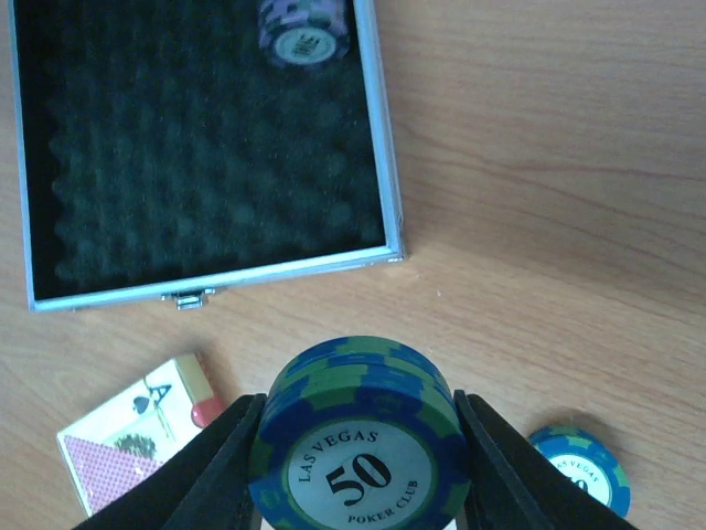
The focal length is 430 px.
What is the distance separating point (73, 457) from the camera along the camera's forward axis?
0.761 feet

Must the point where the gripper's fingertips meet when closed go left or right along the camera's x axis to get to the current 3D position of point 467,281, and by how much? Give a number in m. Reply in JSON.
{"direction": "right", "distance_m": 0.050}

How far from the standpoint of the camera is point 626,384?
17.5cm

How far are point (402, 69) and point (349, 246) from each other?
3.63 inches

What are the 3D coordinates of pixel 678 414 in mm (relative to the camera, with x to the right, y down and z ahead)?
(129, 60, 169)

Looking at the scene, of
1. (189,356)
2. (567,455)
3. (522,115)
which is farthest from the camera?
(189,356)

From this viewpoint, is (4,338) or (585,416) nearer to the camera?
(585,416)

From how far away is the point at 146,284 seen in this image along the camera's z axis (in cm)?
22.7

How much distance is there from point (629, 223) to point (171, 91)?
228 mm

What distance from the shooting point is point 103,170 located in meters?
0.238

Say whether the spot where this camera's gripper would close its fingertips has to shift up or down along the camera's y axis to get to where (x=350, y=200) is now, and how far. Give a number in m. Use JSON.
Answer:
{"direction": "up", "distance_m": 0.062}

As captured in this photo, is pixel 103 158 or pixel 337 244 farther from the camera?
pixel 103 158

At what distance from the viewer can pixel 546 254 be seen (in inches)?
7.33

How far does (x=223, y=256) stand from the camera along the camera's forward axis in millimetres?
213

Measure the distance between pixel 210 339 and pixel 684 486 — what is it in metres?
0.222

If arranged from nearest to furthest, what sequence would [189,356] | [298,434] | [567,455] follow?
[298,434] → [567,455] → [189,356]

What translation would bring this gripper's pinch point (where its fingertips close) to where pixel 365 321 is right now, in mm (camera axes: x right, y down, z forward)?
(5, -6, 113)

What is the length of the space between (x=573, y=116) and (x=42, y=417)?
1.112ft

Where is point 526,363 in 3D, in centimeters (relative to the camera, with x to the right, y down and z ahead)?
(7.5, 4.3, 18.7)

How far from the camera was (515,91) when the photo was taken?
0.632 feet

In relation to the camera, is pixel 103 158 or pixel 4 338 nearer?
pixel 103 158

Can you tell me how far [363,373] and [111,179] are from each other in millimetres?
222

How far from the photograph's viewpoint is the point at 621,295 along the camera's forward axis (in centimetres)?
17.7

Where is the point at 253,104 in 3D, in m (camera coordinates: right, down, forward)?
(-0.049, -0.078, 0.211)

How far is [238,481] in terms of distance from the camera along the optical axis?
0.073 meters

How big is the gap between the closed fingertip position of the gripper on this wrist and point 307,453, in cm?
2.4

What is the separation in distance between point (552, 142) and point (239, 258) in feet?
0.499
